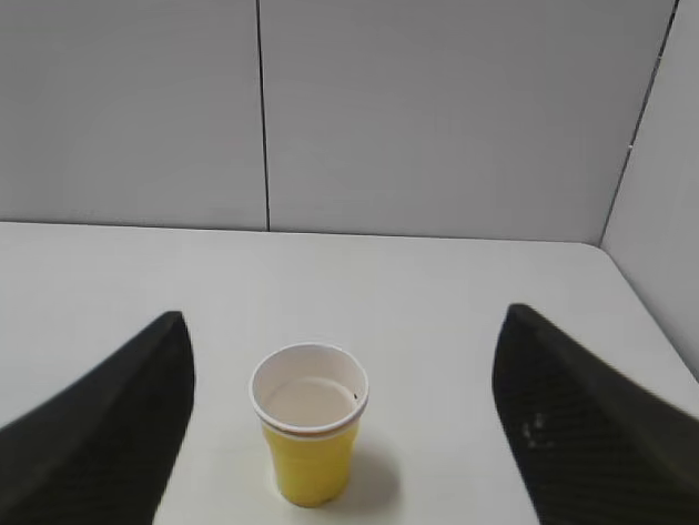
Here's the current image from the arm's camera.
Estimate the distance between the camera and the surface at (269, 471). Measure in centimetres. Leave out the unit.
36.5

Let me know whether the surface at (581, 121) is farther from the camera than 100cm. (yes/no)
no

Can you estimate how far the surface at (454, 174) is from the surface at (594, 347), in centimetres? Leave out the unit.
23.5

Please tell me the depth of the surface at (454, 174) as seen from the camera. Measure in centimetres. Leave out the unit.
59.5

Work out which of the surface at (594, 347) and the surface at (556, 350) is closer to the camera.
surface at (556, 350)

Estimate how far from the lens the surface at (648, 73) is. Measure in centimetres. Leave out the unit.
52.8

Looking at this photo, what's the depth of the surface at (275, 149), in centimetres? Leave out the unit.
58.8

